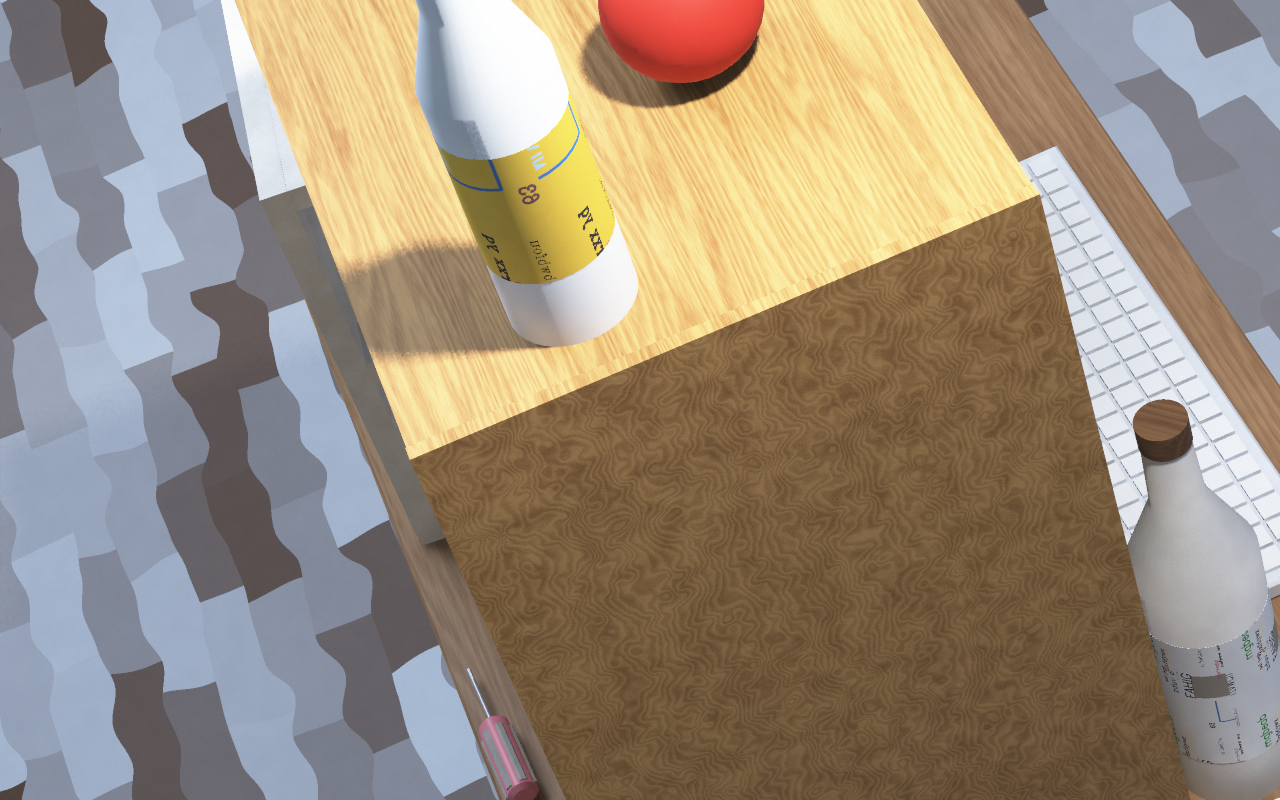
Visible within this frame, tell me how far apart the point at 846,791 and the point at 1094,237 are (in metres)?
0.749

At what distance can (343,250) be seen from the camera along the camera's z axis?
1.639m

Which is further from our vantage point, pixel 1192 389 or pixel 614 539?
pixel 1192 389

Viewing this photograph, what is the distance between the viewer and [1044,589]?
5.638ft

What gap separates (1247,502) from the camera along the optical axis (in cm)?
224.0

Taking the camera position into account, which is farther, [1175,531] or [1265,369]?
[1265,369]

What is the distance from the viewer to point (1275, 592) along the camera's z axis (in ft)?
7.208

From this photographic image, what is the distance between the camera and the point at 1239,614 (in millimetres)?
1989

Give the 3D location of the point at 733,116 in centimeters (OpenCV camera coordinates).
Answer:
(4.3, -12.9, 163.2)

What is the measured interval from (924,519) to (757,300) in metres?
0.171

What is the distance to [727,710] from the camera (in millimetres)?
1706

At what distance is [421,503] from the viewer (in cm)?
238.9

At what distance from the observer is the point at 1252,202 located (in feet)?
12.253

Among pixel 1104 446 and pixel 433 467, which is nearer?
pixel 433 467

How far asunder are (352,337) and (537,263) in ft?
2.511

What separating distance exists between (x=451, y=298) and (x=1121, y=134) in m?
2.346

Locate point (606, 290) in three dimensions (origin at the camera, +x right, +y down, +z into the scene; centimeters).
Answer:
(-1.4, -4.7, 154.6)

